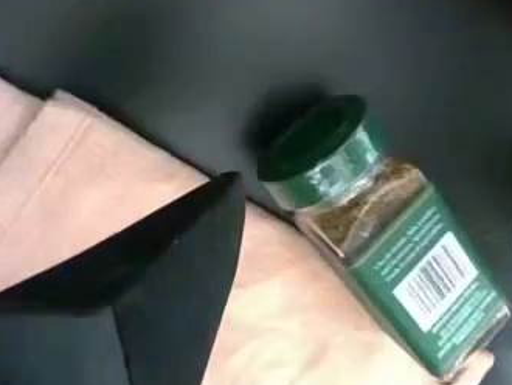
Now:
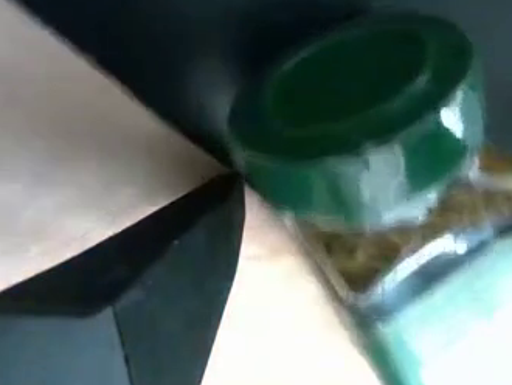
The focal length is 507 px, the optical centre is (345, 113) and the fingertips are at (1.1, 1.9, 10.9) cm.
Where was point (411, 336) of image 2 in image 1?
[380, 266]
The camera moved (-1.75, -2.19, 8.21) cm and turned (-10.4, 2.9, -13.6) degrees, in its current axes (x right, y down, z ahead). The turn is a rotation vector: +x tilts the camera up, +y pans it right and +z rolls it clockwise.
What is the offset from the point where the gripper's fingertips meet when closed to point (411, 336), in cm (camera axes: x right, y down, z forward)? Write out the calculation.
Same point in image 1: (380, 266)
Lens distortion: small
Corrected for the turn = (380, 266) rotated by (10.4, -2.9, 13.6) degrees = (329, 171)
Disparity in y = 171 - 336 = -165 px
Pixels from centre = 171 - 113 = 58 px
Depth = (focal length * move down - pixels from centre * move ahead) / disparity = (507 * (-2.19) - 58 * 8.21) / (-165) = (-1110.33 - 476.18) / (-165) = -1586.51 / (-165) = 9.6 cm
Right of the camera = (x - centre x) * depth / focal length = (411 - 345) * 9.6 / 507 = 1.2 cm
Down from the camera = (y - centre y) * depth / focal length = (336 - 113) * 9.6 / 507 = 4.2 cm
Offset = (right, down, depth) - fingertips = (1.2, 4.2, 9.6) - (1.1, 1.9, 10.9) = (0.1, 2.3, -1.3) cm
Would the fingertips close on that exact spot? maybe
